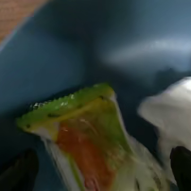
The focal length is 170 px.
Along the gripper's forward direction, how far do the fingertips have left to the yellow-orange snack wrapper near (86, 132)? In millimetres, please. Answer in a sentence.
The forward offset of the yellow-orange snack wrapper near (86, 132) from the gripper's fingertips along the approach axis is 5 mm.

What is the lateral distance, with direction, from the gripper tips to the yellow-orange snack wrapper near (86, 132)? In millimetres, please. Answer in a sentence.
To be in line with the yellow-orange snack wrapper near (86, 132), the fingertips should slide 8 mm to the left.

